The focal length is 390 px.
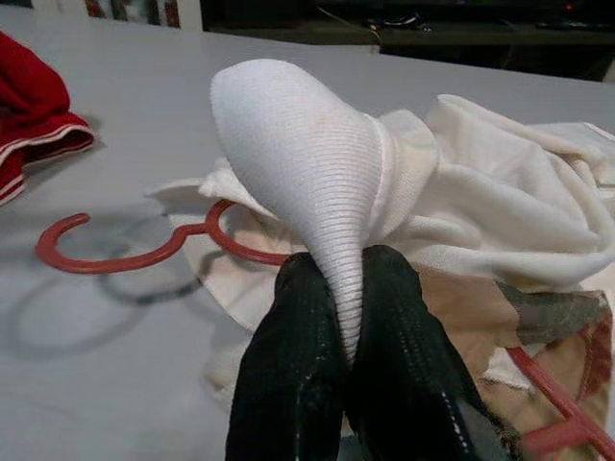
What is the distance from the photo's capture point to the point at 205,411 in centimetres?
14.1

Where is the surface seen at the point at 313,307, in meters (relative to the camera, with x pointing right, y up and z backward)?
(0.001, -0.014, -0.066)

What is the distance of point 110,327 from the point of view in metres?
0.171

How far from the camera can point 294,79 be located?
9.9 centimetres

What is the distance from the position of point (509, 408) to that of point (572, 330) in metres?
0.048

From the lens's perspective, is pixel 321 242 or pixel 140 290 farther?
pixel 140 290

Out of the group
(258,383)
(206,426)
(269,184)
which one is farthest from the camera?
(206,426)

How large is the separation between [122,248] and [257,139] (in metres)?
0.156

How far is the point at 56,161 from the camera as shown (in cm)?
29.1

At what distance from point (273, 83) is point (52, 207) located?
210 mm

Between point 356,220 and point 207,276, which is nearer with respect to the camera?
point 356,220

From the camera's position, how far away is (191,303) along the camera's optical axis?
0.184 metres

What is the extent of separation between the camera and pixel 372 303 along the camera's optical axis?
0.068m

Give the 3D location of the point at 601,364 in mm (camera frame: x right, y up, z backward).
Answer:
(122, -57, -158)

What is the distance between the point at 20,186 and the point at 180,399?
207 mm

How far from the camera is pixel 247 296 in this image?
18.7cm

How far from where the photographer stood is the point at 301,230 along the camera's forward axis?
82 mm

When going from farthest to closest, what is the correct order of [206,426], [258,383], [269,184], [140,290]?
[140,290], [206,426], [269,184], [258,383]

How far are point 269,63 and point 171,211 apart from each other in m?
0.164

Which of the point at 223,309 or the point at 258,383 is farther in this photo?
the point at 223,309

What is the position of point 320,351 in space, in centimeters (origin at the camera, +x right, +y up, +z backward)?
(0.2, -1.9, -6.0)

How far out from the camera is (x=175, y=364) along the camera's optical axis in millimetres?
156

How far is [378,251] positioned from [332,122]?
0.108 ft
